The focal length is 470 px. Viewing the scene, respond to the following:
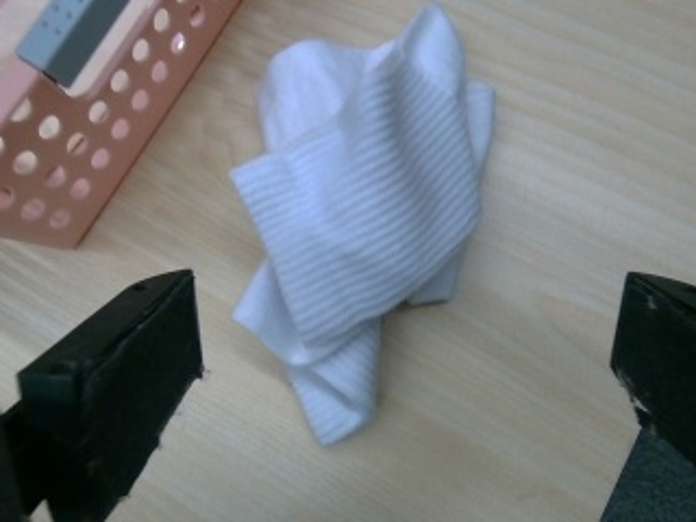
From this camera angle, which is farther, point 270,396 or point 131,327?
point 270,396

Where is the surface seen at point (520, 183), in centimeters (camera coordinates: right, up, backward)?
(7.5, 3.4, -20.3)

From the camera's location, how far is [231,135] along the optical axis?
0.724ft

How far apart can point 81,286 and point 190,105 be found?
0.097m

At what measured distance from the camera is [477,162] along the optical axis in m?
0.198

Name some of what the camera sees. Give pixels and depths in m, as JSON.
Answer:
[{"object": "crumpled white cloth", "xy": [375, 205], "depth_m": 0.164}]

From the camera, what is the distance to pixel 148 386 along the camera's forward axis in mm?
75

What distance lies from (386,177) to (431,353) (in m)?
0.078

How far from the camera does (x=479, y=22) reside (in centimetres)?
21.8

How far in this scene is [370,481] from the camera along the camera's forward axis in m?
0.191

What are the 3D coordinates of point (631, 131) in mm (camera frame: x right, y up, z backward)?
(124, 57, -202)

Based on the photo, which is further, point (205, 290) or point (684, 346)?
point (205, 290)

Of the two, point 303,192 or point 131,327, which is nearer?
point 131,327

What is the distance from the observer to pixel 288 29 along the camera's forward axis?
0.227 m

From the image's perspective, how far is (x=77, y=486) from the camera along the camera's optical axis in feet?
0.204

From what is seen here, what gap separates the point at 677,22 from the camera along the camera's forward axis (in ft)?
0.681

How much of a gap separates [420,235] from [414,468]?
9.5cm
